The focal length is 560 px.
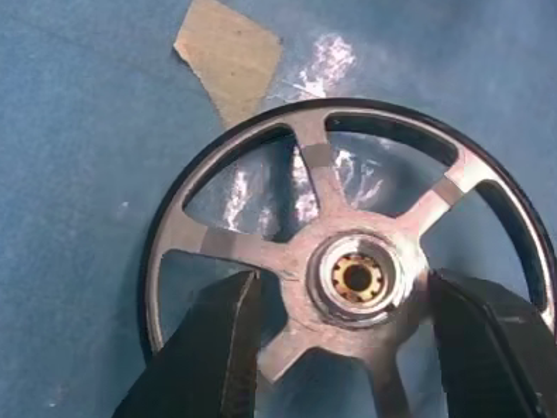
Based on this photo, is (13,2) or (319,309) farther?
(13,2)

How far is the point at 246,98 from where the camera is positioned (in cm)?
13.5

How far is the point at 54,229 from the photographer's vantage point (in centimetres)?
12.3

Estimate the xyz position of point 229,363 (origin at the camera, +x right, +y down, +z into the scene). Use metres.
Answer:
(-0.007, 0.021, 0.074)

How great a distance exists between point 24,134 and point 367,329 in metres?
0.087

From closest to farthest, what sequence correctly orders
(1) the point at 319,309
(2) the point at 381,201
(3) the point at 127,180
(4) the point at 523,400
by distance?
(4) the point at 523,400
(1) the point at 319,309
(3) the point at 127,180
(2) the point at 381,201

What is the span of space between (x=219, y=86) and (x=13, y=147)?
0.049 meters

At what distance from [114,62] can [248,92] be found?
1.26 inches

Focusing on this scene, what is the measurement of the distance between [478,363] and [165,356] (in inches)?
1.77

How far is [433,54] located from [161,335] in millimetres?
100

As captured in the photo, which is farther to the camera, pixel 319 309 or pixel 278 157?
pixel 278 157

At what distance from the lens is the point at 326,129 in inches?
5.39

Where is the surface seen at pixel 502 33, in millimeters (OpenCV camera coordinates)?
(62, -48, 152)

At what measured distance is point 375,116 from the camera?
0.429ft

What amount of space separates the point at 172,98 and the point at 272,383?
0.069 meters

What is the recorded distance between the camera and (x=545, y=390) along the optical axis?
6.5cm

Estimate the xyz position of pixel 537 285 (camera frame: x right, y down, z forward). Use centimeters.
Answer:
(5.6, 1.7, 11.7)

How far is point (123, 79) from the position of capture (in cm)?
13.1

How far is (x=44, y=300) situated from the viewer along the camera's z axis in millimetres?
120

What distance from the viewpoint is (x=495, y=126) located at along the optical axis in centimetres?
14.8

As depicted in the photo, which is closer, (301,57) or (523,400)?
(523,400)

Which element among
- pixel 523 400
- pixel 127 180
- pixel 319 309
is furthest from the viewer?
pixel 127 180

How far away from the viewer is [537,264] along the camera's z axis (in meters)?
0.117
